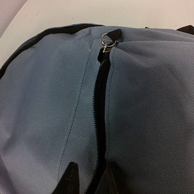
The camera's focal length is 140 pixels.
Input: Is the black zip near (99, 105) within 2 inches of the gripper's line of approach?
[a] Yes
[b] No
Output: [a] Yes
